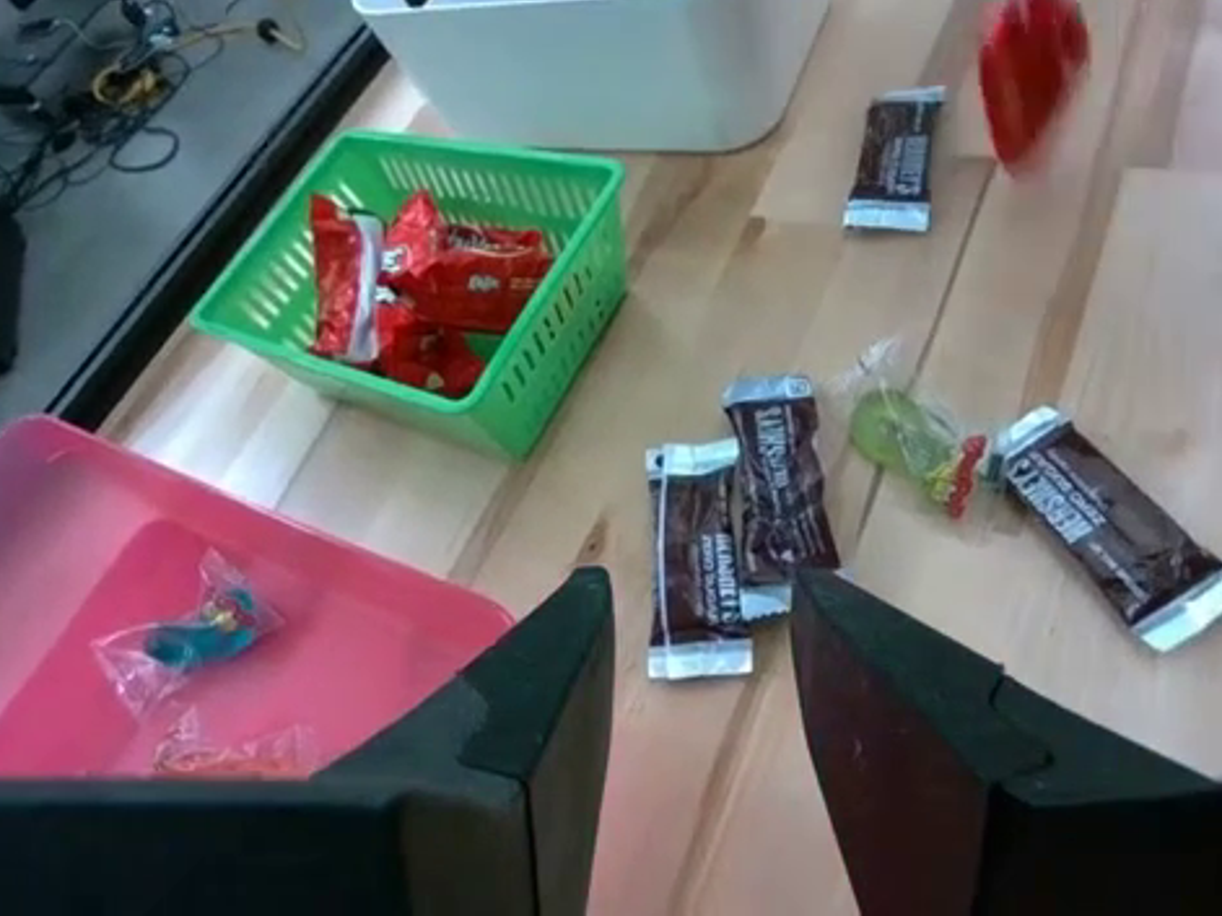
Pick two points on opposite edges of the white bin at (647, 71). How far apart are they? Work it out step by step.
Physical span ≈ 18.3 cm
Opposite edges: (400, 66), (802, 66)
Span in the image = 802 - 400 = 402 px
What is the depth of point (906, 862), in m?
0.072
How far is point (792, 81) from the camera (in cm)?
36.9
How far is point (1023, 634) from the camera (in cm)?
23.2
